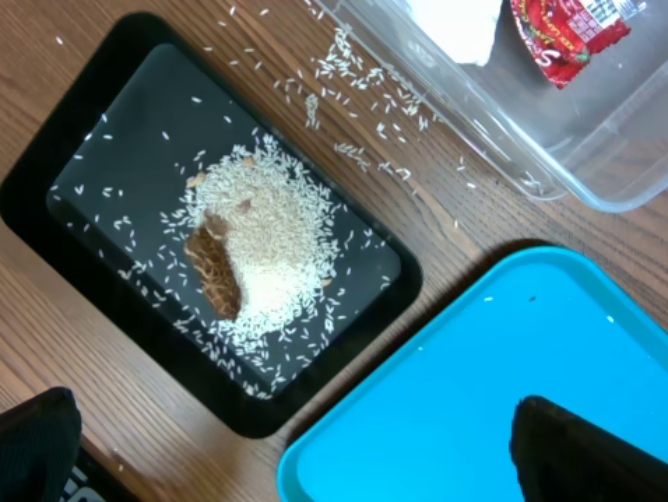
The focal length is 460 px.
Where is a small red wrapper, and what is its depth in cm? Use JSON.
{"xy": [570, 28], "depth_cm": 27.7}
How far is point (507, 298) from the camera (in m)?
0.33
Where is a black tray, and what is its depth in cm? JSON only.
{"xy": [52, 196], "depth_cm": 35.6}
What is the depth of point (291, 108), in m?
0.33
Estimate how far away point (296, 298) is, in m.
0.35
